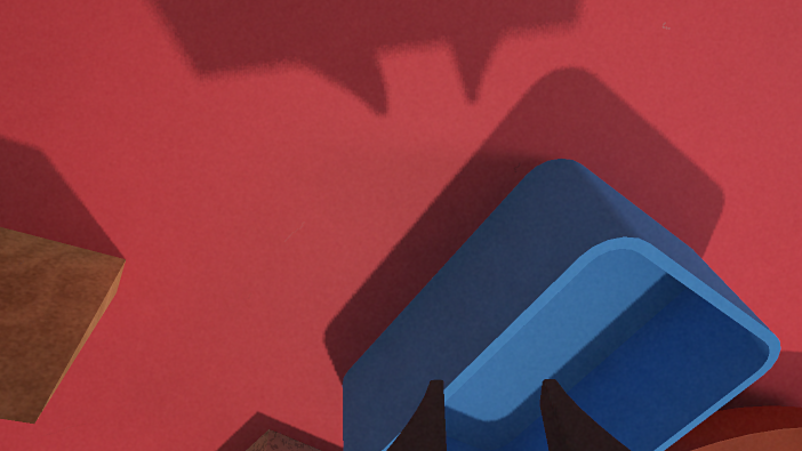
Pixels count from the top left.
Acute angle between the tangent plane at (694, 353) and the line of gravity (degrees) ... 0
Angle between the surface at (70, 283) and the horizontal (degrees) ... 90
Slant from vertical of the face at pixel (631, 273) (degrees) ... 90
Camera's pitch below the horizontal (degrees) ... 57
